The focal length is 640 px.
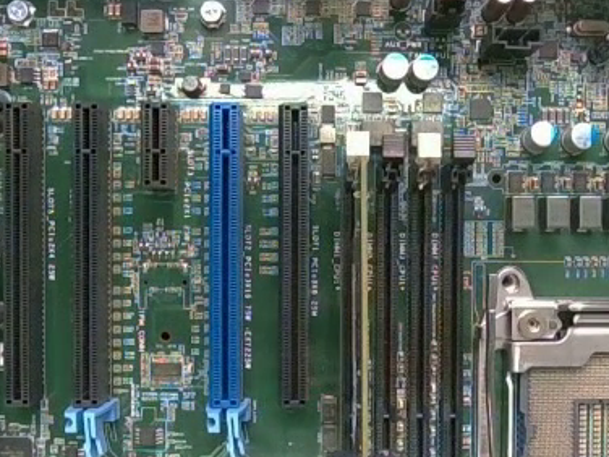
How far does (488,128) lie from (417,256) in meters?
0.046

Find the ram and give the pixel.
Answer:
(365,352)

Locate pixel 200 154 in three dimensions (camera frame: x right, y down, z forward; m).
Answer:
(-0.032, -0.022, 0.199)

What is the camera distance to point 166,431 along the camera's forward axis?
19.5 cm

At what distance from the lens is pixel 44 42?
0.659 feet

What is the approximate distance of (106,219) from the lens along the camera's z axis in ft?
0.649

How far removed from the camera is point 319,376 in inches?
7.70

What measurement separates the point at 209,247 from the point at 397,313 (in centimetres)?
6.1

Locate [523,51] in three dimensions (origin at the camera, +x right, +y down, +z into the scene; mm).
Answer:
(65, -53, 190)

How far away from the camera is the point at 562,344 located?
0.190m

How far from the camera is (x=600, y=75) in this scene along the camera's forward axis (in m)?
0.200

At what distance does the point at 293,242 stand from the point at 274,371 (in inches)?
1.59

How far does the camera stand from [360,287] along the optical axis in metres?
0.194

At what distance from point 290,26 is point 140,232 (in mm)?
79

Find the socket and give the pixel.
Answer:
[600,425]

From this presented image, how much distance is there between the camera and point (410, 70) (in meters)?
0.193
